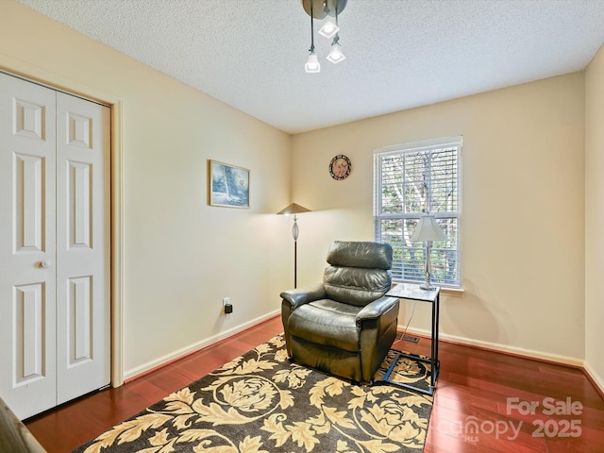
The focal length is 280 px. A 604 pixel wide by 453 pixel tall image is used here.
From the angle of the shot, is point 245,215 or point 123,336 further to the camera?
point 245,215

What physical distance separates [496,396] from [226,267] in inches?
99.9

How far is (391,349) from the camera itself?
2.72 m

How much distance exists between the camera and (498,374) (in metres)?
2.27

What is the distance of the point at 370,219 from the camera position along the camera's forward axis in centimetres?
336

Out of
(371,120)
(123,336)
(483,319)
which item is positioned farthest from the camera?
(371,120)

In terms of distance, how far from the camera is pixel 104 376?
2.07 meters

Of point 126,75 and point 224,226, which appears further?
point 224,226

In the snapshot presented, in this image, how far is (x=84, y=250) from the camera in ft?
6.52

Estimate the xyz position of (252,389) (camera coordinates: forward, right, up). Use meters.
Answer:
(2.05, -0.36, -1.19)

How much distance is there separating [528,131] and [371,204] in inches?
62.5

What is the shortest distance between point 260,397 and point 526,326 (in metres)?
2.43

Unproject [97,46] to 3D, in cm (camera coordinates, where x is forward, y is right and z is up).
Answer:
(201, -146, 128)

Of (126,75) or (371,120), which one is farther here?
(371,120)

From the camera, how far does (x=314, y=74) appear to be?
7.93 feet

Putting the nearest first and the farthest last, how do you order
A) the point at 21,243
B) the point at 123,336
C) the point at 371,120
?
1. the point at 21,243
2. the point at 123,336
3. the point at 371,120

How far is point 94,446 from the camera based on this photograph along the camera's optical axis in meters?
1.52

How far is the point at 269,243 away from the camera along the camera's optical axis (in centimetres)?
365

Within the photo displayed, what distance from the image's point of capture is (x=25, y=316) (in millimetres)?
1731

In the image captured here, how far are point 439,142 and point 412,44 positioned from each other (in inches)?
47.4

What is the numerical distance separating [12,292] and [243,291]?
1927 mm

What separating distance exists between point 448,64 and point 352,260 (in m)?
1.88

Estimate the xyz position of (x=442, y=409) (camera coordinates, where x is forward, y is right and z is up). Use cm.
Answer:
(184, 92, -120)
